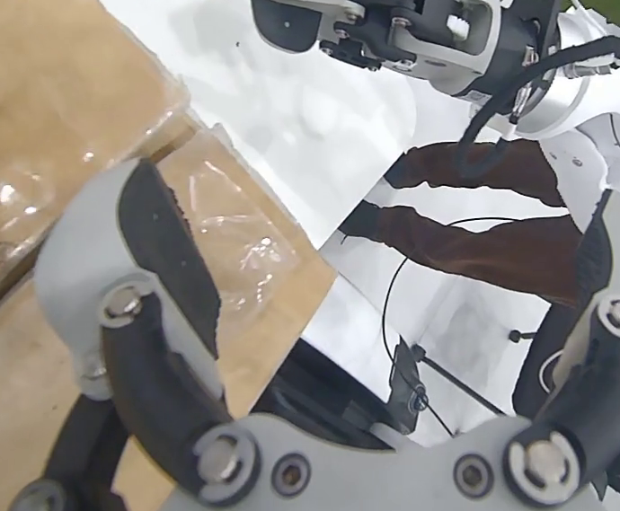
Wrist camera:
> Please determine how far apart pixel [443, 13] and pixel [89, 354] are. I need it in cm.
approx. 18.5 cm
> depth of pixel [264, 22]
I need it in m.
approx. 0.194 m
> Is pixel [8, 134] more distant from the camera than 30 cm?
no
